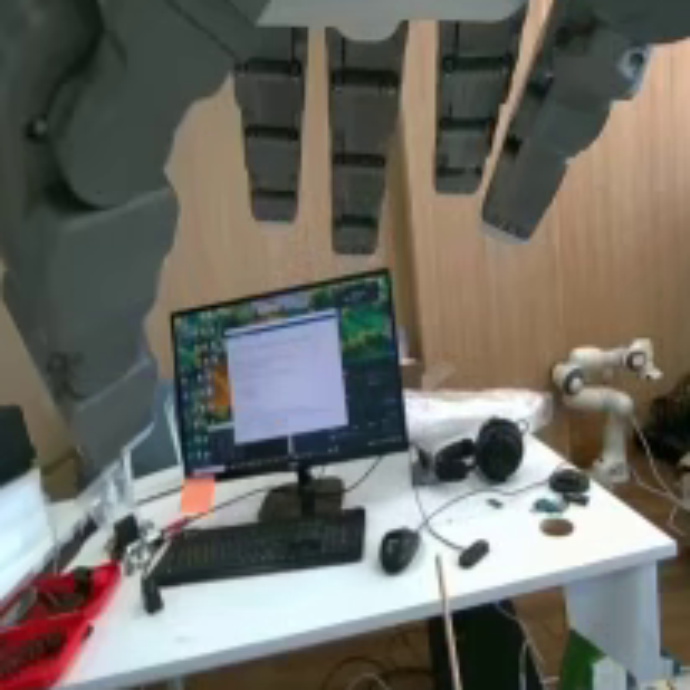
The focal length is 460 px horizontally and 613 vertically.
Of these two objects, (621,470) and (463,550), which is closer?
(463,550)

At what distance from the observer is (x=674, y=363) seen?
2805 millimetres

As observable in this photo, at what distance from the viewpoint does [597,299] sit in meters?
2.728

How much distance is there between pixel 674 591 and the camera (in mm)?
1810

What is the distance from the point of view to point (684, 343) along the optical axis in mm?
2804

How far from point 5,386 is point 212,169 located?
1.475m

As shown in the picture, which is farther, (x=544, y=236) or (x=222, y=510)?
(x=544, y=236)

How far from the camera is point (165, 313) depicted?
105.85 inches

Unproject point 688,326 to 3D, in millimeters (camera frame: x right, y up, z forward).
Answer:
(2117, 86, 2799)

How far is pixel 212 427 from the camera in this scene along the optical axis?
110.6 cm

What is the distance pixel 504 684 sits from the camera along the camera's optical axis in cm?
103.4

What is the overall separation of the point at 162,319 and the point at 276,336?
6.030ft

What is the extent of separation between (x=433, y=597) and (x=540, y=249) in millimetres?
2285

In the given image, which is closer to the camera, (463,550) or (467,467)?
(463,550)

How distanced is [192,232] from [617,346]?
2.587 meters

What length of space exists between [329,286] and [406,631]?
1.255m

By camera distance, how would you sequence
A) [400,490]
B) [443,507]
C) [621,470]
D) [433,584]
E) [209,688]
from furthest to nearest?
[621,470] > [209,688] > [400,490] > [443,507] > [433,584]

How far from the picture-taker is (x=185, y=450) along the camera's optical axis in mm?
1112

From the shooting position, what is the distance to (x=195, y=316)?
1116 millimetres

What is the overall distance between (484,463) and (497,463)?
29 mm

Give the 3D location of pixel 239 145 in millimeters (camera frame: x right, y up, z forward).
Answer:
(-613, 873, 2672)

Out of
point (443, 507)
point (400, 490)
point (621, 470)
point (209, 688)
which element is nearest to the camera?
point (443, 507)

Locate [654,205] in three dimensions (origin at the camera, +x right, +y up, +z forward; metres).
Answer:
(1.864, 0.631, 2.737)
